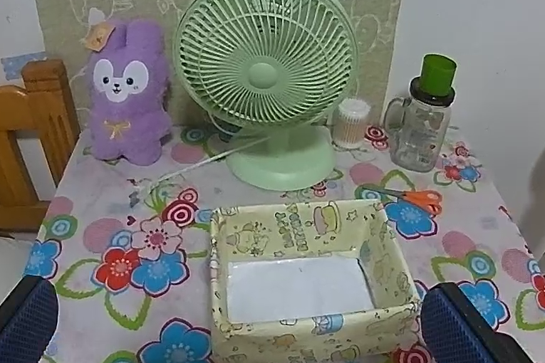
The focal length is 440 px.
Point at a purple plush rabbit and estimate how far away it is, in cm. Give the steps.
Position in the image: (130, 120)
Edge pixels: (126, 23), (131, 163)
Size in pixels = √((131 - 126)² + (163 - 23)²) = 140 px
Real size ≈ 22.1 cm
Depth = focal length · real size / size in pixels = 440 · 22.1 / 140 = 69.5 cm
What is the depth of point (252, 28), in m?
0.453
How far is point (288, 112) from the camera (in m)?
0.526
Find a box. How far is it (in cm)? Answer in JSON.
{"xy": [344, 245], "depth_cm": 51.7}
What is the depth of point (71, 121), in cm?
73.6
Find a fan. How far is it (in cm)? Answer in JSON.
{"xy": [265, 53], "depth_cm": 46.7}
